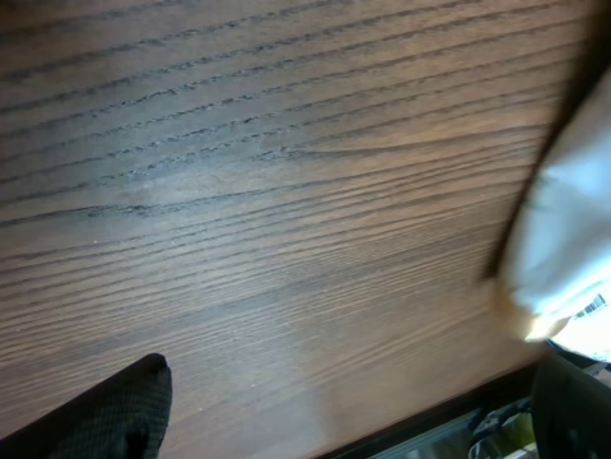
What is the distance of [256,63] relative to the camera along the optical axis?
11.5 cm

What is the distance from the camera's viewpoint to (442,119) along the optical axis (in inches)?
5.90

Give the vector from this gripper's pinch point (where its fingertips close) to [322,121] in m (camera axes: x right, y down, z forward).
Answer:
(-0.002, -0.069, 0.040)

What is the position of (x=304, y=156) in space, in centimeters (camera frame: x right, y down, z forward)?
(0.0, -2.5, 14.2)

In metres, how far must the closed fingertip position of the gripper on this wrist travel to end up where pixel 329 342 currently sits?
0.153

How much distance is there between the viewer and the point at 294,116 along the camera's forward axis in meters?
0.130

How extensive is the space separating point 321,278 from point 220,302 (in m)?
0.047

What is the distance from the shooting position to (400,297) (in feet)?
0.775

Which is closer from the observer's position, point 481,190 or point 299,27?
point 299,27

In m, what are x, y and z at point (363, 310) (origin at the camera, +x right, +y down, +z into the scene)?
(0.033, 0.045, 0.231)

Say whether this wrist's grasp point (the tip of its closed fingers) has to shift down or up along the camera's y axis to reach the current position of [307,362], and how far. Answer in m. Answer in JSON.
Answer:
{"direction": "down", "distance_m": 0.047}

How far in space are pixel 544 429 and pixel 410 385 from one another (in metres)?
0.288

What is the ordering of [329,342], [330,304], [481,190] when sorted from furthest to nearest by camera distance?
[329,342], [330,304], [481,190]

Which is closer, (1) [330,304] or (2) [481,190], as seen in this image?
(2) [481,190]

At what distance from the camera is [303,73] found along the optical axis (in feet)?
0.397

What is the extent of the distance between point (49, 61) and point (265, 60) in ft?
0.166

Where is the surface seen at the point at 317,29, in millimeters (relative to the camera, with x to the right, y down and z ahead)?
(3, -55, 113)

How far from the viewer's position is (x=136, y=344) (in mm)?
185

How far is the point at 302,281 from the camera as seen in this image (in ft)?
0.630

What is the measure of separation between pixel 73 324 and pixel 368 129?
0.131 m

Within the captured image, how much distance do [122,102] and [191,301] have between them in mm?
90

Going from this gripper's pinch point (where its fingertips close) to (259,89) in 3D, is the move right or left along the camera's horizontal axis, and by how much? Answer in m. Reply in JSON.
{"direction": "left", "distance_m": 0.021}

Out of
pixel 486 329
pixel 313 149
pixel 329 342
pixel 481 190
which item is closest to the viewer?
pixel 313 149

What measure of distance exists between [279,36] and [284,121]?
26mm

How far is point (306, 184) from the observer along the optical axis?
0.151 meters

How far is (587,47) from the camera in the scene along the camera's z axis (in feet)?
0.485

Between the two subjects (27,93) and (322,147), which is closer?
(27,93)
